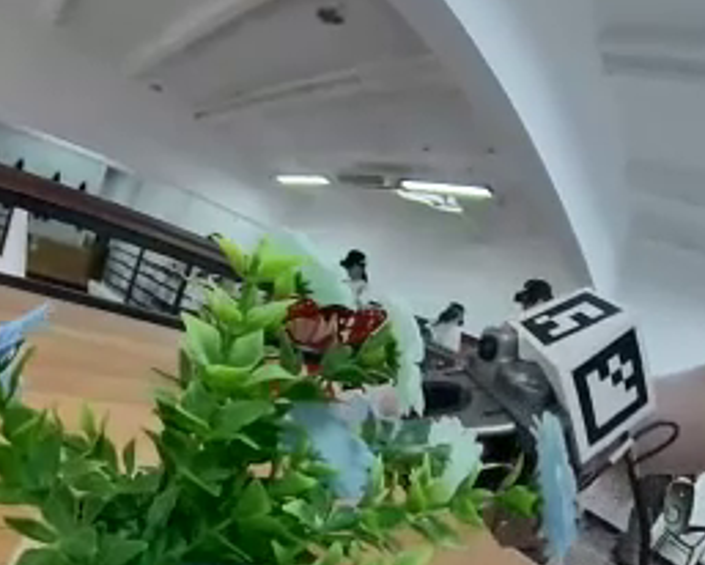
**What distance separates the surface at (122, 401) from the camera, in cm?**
It's about 37.1 cm away.

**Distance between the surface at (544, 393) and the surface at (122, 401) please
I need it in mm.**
approx 377 mm

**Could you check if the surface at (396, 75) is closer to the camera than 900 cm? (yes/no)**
Yes

